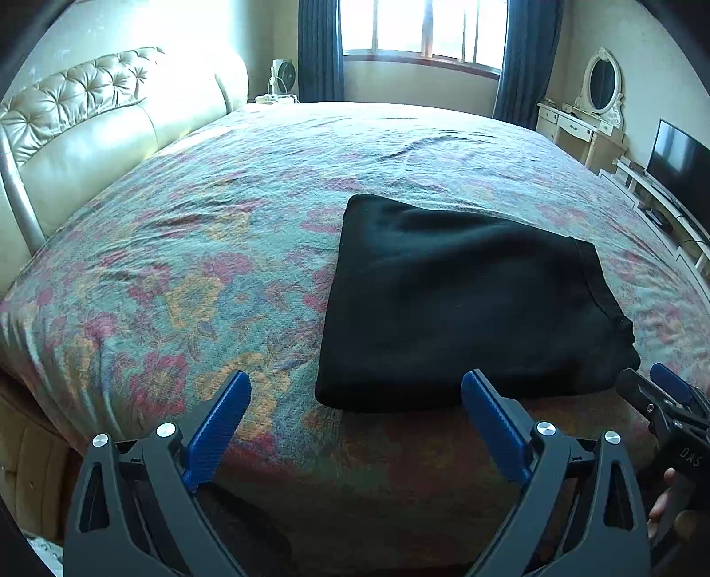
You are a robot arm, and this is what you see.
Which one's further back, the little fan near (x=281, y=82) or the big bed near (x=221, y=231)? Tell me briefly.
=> Farther: the little fan
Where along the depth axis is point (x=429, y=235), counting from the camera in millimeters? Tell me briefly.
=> 250 mm from the camera.
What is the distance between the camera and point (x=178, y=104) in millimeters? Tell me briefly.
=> That's 818 mm.
